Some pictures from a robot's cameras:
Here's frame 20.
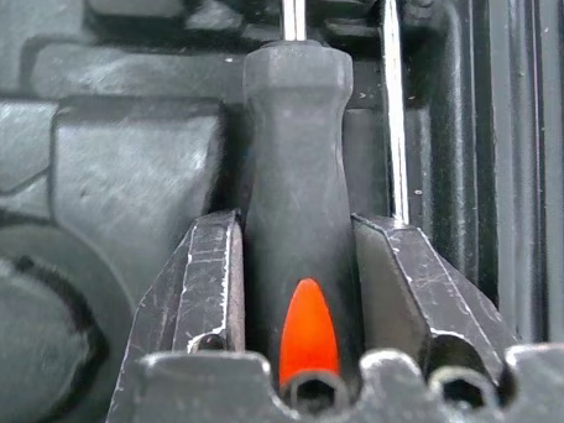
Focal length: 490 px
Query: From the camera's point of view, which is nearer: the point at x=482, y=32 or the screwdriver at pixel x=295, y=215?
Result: The screwdriver at pixel x=295, y=215 is the nearer one.
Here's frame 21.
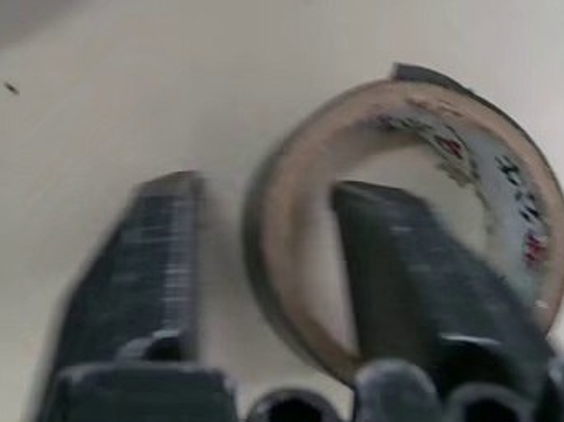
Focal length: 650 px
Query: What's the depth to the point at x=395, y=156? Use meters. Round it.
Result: It's about 0.12 meters away.
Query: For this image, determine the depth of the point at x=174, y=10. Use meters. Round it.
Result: Somewhere near 0.11 meters.
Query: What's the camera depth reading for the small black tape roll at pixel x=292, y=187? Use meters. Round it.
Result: Depth: 0.10 meters.
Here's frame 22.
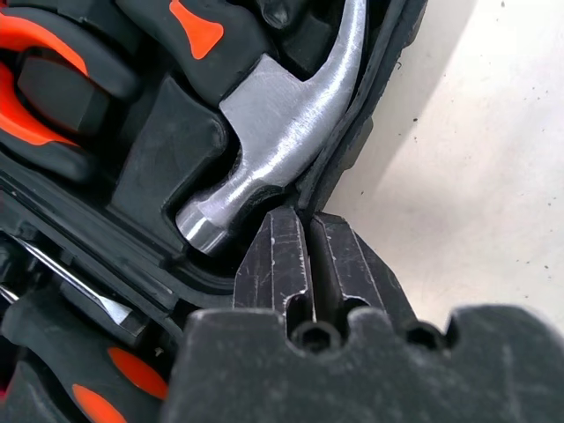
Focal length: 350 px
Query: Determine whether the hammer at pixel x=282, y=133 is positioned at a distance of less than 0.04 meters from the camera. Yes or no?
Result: no
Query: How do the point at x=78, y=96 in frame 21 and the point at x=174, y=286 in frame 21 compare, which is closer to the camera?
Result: It's the point at x=174, y=286 in frame 21.
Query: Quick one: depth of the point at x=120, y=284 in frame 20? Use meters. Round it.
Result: It's 0.09 meters away.
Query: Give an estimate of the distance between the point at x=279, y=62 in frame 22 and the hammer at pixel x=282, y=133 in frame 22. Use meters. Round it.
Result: About 0.03 meters.
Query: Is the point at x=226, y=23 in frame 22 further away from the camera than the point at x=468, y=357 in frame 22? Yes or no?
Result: yes
